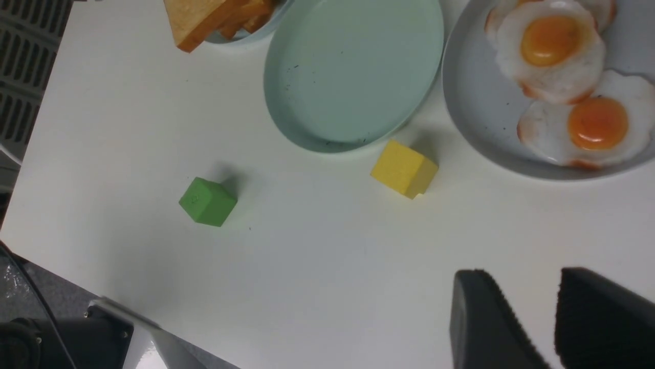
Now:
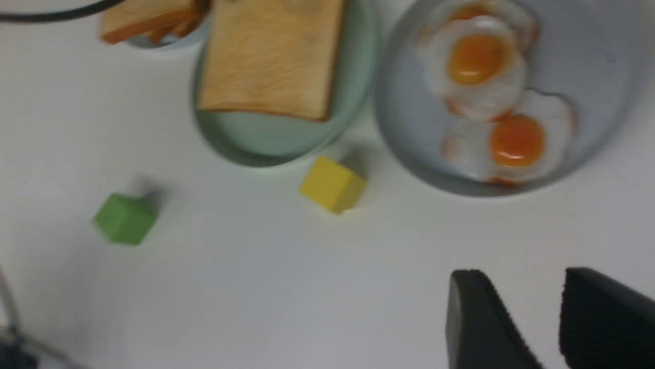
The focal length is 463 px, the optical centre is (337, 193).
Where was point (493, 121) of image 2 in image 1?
[571, 103]
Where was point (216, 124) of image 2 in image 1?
[291, 113]
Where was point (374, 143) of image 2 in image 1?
[445, 128]
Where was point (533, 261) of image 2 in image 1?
[613, 244]
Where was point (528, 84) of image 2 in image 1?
[607, 65]
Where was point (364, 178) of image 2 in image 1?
[436, 162]
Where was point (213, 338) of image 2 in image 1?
[289, 314]
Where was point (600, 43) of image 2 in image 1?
out of view
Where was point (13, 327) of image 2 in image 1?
[108, 297]
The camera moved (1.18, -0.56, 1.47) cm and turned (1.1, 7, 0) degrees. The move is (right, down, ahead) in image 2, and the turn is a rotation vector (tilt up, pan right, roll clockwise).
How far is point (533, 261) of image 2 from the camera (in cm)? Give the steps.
Match in image 1: (613, 244)
Lens distortion: small
Corrected for the turn = (613, 244) rotated by (-1.1, -7, 0) degrees = (542, 250)
Parallax in y = 250 - 261 = -11 px
Pixels from centre = 250 - 193 = 57 px
Depth = (focal length · move down - pixels from centre · move ahead) / parallax = (463 · (-0.56) - 57 · 1.47) / (-11) = (-259.28 - 83.79) / (-11) = -343.07 / (-11) = 31.2 cm
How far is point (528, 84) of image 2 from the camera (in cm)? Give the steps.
Match in image 1: (607, 65)
Lens distortion: small
Corrected for the turn = (607, 65) rotated by (-1.1, -7, 0) degrees = (535, 82)
Parallax in x = 535 - 528 = 7 px, too small to triangulate
Depth ≈ 34.1 cm
